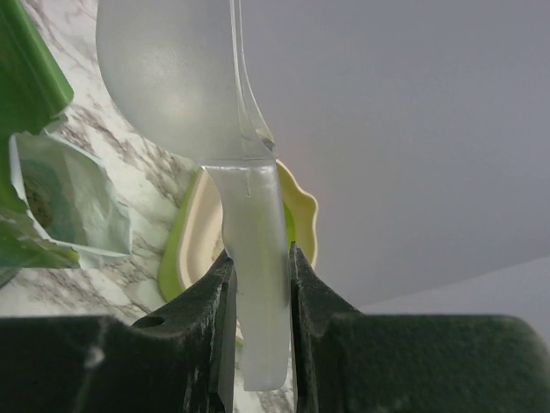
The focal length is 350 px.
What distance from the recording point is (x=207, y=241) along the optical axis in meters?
0.485

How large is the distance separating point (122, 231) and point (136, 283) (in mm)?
271

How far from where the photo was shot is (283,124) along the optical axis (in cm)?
72.7

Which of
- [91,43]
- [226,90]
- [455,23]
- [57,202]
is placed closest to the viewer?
[226,90]

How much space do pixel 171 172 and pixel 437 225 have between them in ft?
1.848

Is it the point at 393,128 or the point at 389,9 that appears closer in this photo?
the point at 389,9

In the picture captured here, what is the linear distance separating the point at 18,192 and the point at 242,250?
145 millimetres

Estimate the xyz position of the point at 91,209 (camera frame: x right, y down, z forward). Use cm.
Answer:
(-13.4, 0.2, 25.2)

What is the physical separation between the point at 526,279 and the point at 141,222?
760mm

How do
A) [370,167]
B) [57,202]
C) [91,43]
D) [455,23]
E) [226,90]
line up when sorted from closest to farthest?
[226,90] → [57,202] → [455,23] → [91,43] → [370,167]

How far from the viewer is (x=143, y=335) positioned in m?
0.033

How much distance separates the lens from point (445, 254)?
2.529ft

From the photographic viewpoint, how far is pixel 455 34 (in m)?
0.563

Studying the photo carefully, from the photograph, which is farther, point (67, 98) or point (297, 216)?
point (297, 216)

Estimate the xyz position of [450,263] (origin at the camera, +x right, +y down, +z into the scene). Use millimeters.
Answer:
(399, 129, 777)

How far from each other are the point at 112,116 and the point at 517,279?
33.46 inches

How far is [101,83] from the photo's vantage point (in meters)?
0.574

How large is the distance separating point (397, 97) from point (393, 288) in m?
0.468

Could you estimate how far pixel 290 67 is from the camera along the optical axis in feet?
2.188

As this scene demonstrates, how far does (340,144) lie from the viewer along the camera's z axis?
71.5cm

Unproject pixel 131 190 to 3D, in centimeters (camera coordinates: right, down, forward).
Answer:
(-22.6, -2.6, 54.4)

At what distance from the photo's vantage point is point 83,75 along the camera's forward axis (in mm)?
550

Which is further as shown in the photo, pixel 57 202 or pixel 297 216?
pixel 297 216
